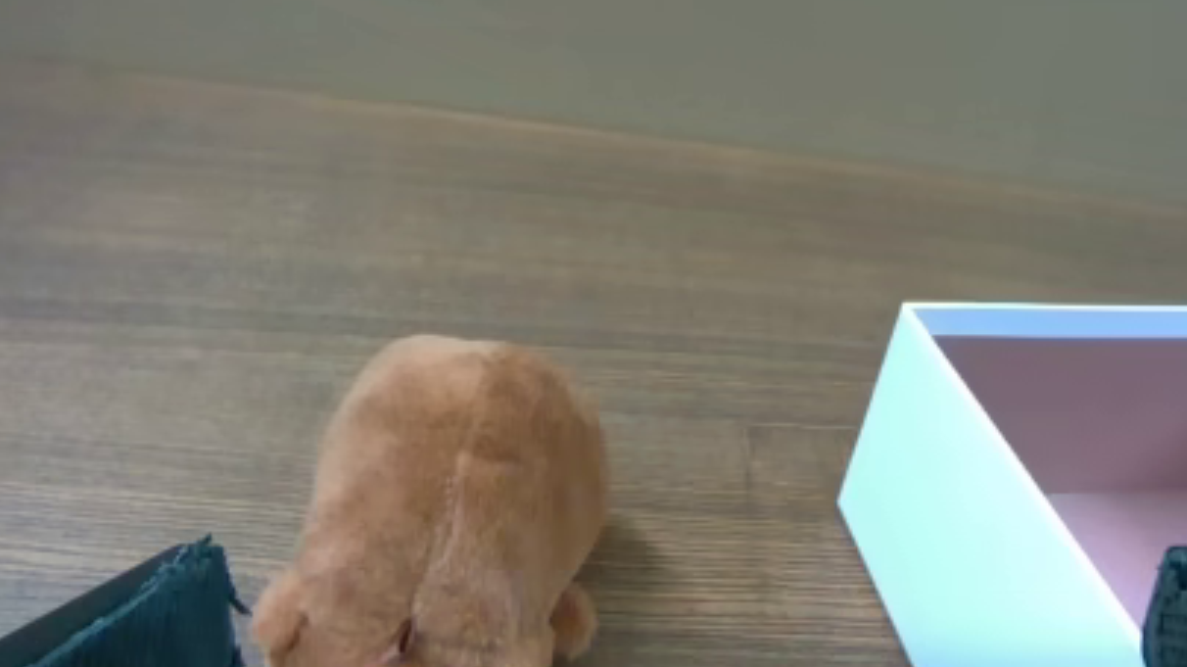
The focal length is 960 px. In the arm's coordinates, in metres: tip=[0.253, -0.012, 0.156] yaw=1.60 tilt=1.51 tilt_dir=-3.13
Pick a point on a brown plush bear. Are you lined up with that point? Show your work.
Brown plush bear: at (430, 600)
Where the gripper would land if lowered vertically: below the picture
Gap right in the picture ≈ -0.043 m
Gap up in the picture ≈ 0.084 m
Picture right, in the arm's axes = (cos(yaw), sin(yaw)) = (cos(1.60), sin(1.60)) = (-0.029, 1.000)
Picture up, in the arm's axes = (-sin(yaw), cos(yaw)) = (-1.000, -0.029)
Move = gap right × picture right + gap up × picture up = -0.043 × (-0.029, 1.000) + 0.084 × (-1.000, -0.029) = (-0.083, -0.045) m
Target = tip + move = (0.253, -0.012) + (-0.083, -0.045) = (0.170, -0.057) m
Distance to move = √((-0.083)² + (-0.045)²) = 0.094 m
Lined up (within 0.02 m)? 0.094 ≥ 0.02, so no
